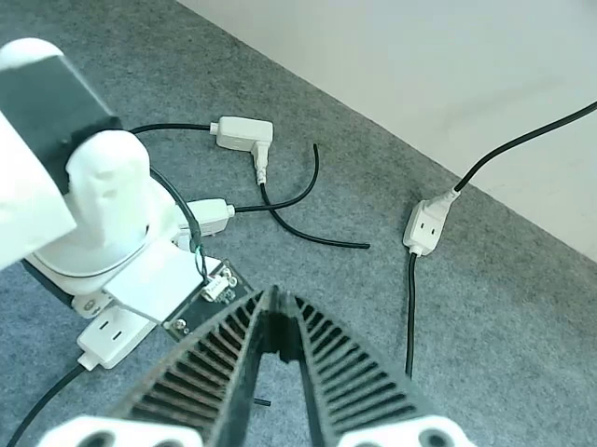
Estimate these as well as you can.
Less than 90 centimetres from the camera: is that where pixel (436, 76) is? yes
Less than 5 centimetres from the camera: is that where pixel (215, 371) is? no
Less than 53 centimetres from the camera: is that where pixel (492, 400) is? yes
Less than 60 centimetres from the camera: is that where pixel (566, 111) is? yes
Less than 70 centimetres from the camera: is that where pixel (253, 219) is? yes
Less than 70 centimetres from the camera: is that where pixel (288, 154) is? yes
